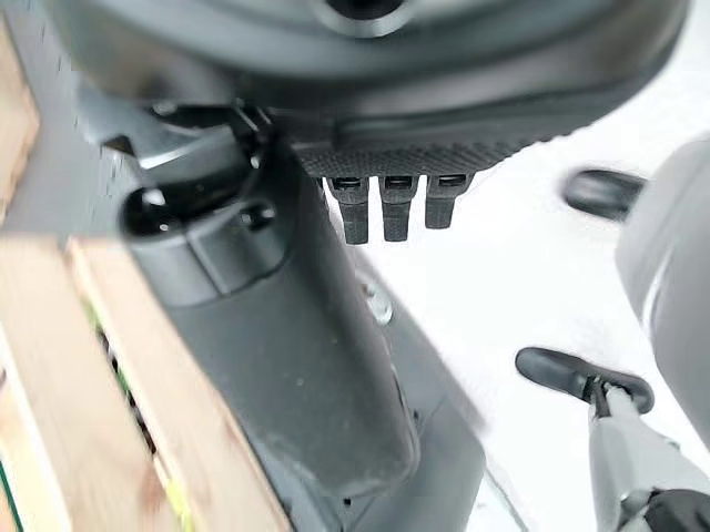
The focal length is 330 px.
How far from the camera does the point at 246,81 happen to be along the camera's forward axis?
0.174 ft

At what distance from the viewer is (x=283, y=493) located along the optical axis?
315 mm

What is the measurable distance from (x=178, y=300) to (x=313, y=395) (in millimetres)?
38

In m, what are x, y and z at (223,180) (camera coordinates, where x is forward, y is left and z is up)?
(0.062, 0.024, 0.018)

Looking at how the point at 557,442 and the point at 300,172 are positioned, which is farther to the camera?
the point at 557,442

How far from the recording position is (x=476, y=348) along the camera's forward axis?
635 mm

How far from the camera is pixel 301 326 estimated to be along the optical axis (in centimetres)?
7.2

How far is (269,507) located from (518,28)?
1.241ft

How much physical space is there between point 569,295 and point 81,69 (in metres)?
0.66

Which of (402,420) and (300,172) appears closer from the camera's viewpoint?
(300,172)

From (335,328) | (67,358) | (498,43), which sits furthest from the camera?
(67,358)

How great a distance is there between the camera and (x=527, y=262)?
23.11 inches

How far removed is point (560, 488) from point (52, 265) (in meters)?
0.81

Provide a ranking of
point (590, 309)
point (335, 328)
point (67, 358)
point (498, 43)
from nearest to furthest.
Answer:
point (498, 43) < point (335, 328) < point (67, 358) < point (590, 309)

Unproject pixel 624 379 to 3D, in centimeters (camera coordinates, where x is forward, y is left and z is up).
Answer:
(53.7, -44.0, -16.7)

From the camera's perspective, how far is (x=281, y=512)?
1.032 feet

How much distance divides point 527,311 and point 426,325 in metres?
0.18

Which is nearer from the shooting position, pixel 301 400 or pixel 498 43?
pixel 498 43

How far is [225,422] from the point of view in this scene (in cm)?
33.8

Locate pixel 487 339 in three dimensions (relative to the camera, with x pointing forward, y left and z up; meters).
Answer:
(0.626, -0.254, -0.118)

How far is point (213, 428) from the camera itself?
0.33 meters

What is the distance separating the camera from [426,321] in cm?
67.4

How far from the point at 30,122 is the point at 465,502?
2.873 feet
